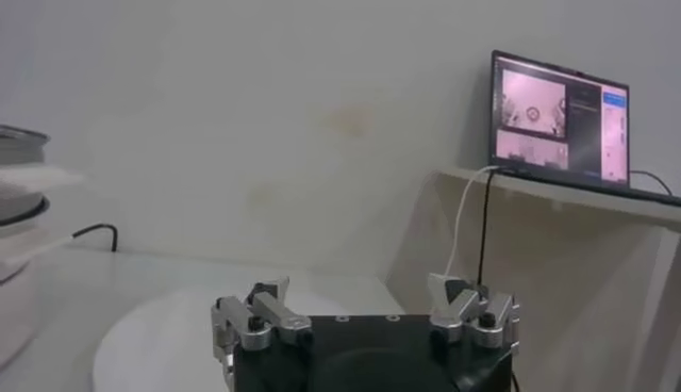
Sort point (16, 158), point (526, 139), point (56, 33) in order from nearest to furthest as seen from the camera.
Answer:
1. point (16, 158)
2. point (56, 33)
3. point (526, 139)

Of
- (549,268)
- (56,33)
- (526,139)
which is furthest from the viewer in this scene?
(549,268)

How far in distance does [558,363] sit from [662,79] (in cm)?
77.3

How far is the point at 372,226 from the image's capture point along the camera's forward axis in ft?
2.515

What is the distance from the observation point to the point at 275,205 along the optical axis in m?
0.711

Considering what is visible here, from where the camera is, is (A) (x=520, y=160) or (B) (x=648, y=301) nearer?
(A) (x=520, y=160)

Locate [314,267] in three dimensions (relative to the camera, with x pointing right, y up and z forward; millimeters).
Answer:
(-61, -139, 750)

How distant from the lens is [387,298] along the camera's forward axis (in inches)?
26.55

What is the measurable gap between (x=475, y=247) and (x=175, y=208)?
0.643 m

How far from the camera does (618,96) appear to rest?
32.35 inches

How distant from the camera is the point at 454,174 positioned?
0.674 metres

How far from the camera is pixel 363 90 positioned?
0.715 meters

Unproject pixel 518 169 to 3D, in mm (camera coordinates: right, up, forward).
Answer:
(329, 61, 654)

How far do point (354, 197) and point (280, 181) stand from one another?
159mm

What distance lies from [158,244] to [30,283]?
311mm

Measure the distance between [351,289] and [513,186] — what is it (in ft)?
1.162

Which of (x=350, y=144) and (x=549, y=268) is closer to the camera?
(x=350, y=144)

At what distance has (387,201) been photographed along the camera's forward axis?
76.5 cm

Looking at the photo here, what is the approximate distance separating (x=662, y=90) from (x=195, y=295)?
118.2 centimetres

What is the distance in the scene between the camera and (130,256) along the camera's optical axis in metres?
0.646

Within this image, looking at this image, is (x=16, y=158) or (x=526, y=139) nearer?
(x=16, y=158)

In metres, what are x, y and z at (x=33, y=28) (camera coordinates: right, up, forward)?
(-0.524, 0.295, 0.589)

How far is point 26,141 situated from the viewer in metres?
0.322
